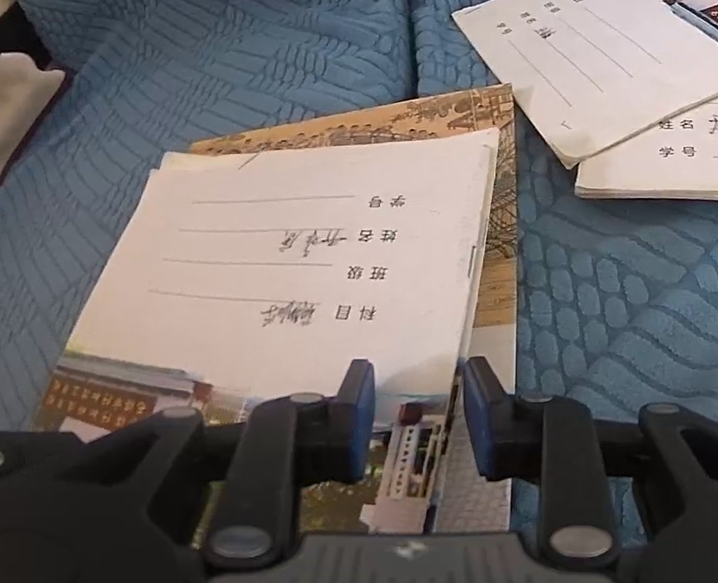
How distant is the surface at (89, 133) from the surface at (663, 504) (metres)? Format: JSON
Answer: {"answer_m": 0.472}
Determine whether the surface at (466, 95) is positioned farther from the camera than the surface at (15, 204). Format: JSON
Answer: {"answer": false}
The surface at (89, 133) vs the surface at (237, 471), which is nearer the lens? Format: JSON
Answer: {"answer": "surface at (237, 471)"}
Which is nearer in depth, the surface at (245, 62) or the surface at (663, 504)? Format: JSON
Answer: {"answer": "surface at (663, 504)"}
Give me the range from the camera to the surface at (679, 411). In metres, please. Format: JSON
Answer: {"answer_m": 0.082}
